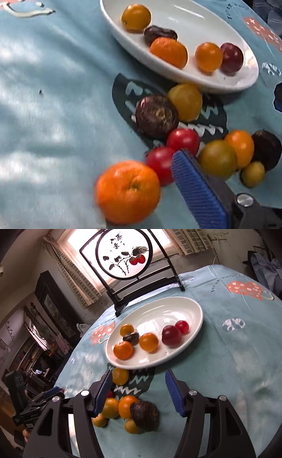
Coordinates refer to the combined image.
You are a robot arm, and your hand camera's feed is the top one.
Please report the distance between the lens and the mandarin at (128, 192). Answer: approximately 0.147 m
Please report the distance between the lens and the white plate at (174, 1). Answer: approximately 0.405 m
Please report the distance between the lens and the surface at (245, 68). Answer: approximately 0.338 m
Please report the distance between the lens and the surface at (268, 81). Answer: approximately 0.368 m
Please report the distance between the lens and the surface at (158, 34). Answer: approximately 0.285 m
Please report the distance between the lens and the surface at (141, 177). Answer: approximately 0.154 m
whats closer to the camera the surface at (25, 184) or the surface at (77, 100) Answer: the surface at (25, 184)
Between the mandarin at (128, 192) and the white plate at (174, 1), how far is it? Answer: approximately 0.370 m
